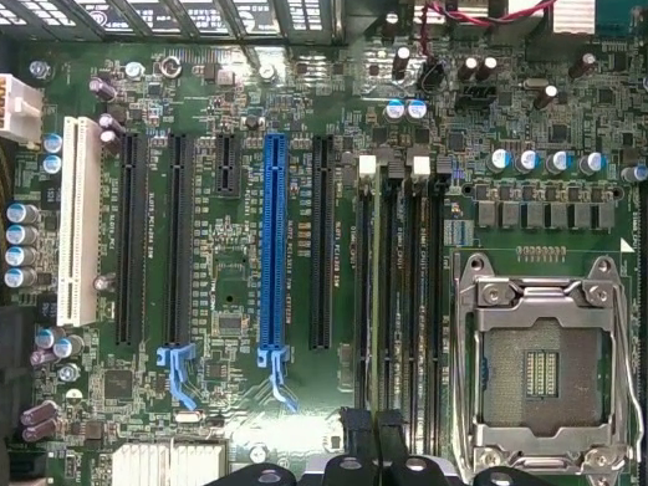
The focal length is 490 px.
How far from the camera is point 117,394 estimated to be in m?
0.214

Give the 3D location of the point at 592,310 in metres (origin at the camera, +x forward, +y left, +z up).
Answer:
(0.202, -0.114, -0.029)

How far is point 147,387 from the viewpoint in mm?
215

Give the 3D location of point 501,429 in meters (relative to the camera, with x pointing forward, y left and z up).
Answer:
(0.203, -0.075, -0.079)

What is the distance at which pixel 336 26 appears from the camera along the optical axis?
20.2cm

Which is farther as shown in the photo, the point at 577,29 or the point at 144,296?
the point at 144,296

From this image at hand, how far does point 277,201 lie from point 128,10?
9.5 cm

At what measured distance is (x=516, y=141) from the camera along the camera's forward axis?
0.695 feet

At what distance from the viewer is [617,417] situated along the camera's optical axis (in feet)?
0.668

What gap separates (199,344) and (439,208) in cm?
11.9

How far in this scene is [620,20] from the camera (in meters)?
0.207

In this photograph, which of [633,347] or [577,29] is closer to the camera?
[577,29]

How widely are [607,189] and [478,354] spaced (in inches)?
3.67

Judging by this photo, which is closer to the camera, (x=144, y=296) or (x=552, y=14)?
(x=552, y=14)

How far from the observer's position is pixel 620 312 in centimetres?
20.4

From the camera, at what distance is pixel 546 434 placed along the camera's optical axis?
0.204 metres

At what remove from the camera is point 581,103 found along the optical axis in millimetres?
211

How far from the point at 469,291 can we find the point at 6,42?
22.8 centimetres

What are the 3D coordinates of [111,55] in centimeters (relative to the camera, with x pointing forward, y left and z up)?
(22.0, 9.4, 8.3)

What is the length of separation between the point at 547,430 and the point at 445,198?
0.358 ft

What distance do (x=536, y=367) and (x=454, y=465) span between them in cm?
5.5
